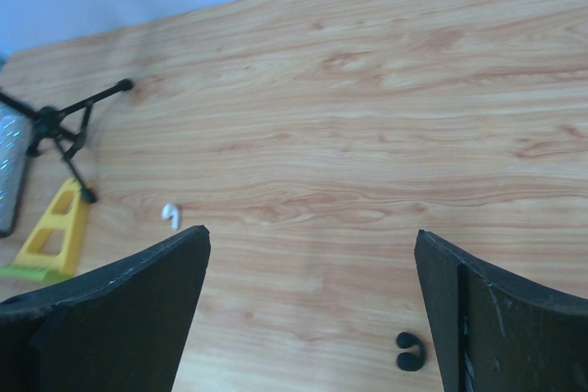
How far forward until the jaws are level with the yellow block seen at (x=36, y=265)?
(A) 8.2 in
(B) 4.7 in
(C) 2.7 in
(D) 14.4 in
(B) 4.7 in
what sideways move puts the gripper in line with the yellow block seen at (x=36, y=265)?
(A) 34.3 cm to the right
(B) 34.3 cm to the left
(B) 34.3 cm to the left
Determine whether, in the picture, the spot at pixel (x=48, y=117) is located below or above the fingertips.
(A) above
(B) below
(A) above
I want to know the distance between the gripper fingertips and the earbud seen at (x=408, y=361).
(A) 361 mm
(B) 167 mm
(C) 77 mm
(B) 167 mm
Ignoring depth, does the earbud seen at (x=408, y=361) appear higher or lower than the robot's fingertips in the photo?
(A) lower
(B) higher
(A) lower
